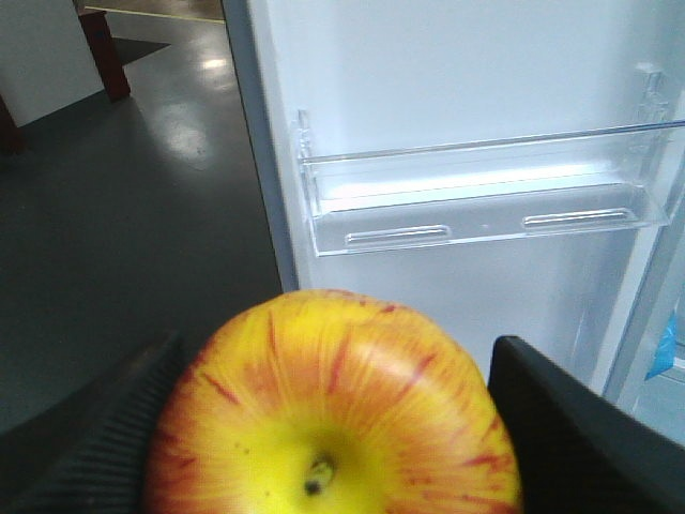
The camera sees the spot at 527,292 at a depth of 55.5 cm.
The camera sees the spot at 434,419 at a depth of 8.5 cm.
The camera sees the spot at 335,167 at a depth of 41.7 cm.
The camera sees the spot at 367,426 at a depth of 8.6 cm.
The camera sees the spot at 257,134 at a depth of 42.4 cm.
